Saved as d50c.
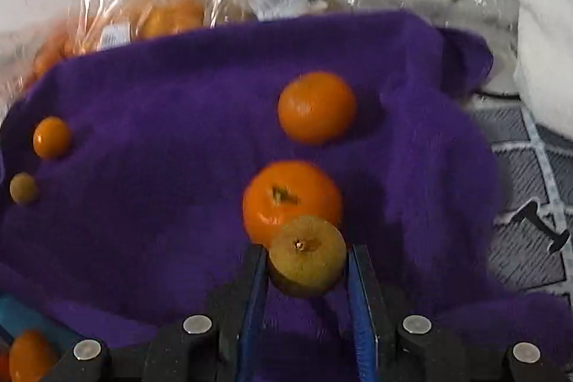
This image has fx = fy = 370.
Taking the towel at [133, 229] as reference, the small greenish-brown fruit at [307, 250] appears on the right side in the photo.
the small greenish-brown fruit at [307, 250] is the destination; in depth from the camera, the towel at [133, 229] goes closer
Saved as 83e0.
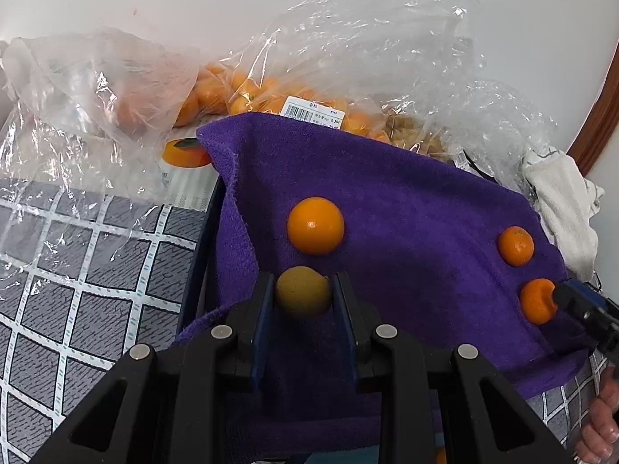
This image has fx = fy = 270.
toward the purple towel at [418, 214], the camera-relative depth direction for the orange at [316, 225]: farther
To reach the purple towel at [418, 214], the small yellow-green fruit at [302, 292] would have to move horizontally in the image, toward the right.
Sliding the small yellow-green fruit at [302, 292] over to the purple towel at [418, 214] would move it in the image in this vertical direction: up.
